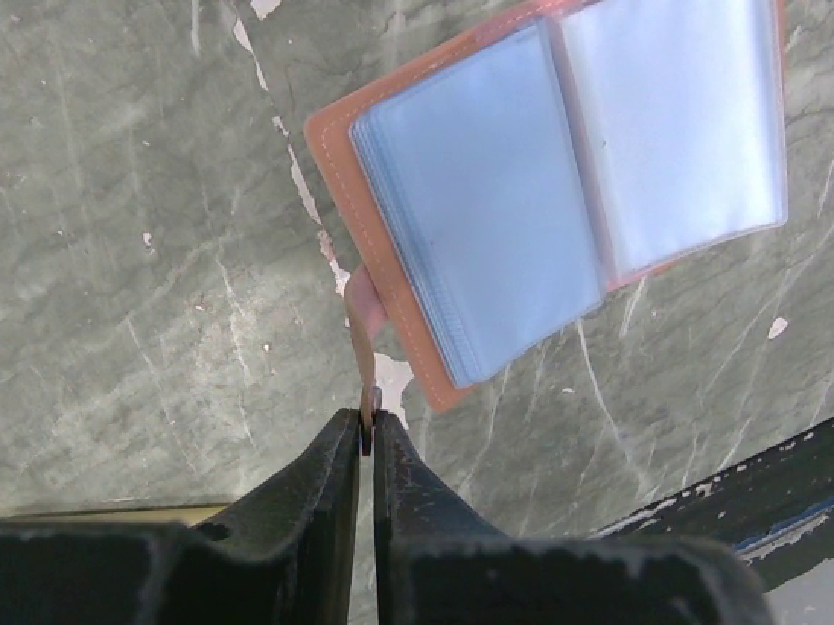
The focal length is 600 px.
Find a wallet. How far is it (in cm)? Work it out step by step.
Location: (592, 137)
Endpoints: (367, 268), (780, 45)
Size in pixels = √((780 - 367)² + (268 - 45)²) = 469 px
Physical size ≈ 14.2 cm
Distance = focal length · physical size / size in pixels = 600 · 14.2 / 469 = 18.2 cm
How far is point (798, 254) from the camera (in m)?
0.25
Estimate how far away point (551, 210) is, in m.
0.19
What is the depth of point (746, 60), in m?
0.18
